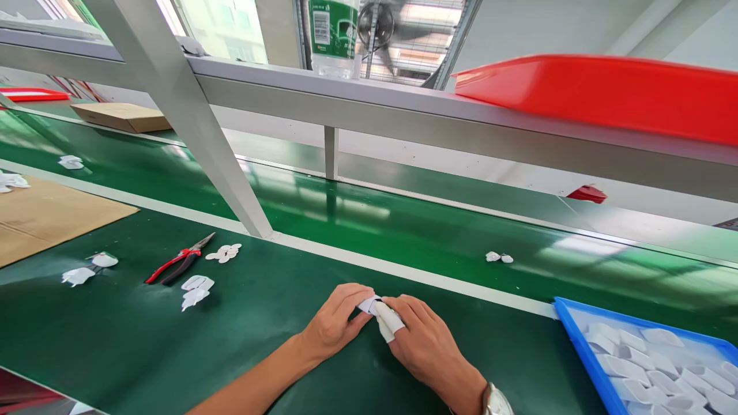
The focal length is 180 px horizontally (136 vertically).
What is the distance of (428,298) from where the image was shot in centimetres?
41.1

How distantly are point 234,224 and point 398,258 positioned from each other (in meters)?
0.477

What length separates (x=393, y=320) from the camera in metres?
0.254

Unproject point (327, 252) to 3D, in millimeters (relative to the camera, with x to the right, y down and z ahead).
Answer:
(-111, 153, 469)

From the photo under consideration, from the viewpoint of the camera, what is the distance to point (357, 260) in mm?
457

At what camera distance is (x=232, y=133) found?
1.140 m

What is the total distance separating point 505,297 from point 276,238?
0.614 meters

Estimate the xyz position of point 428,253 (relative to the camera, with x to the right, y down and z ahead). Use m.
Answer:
(0.179, 0.182, 0.555)

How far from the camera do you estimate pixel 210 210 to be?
2.037 feet

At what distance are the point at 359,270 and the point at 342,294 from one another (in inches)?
6.22

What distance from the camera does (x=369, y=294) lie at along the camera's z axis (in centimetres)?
30.0

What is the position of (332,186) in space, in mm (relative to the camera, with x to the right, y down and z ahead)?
(-174, -130, 836)

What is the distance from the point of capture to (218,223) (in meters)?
0.499

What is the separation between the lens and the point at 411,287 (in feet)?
1.393

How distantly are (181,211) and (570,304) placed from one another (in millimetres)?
1029

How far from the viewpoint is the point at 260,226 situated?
1.553ft

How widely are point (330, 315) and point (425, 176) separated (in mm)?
1056

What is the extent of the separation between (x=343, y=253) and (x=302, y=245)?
4.50 inches
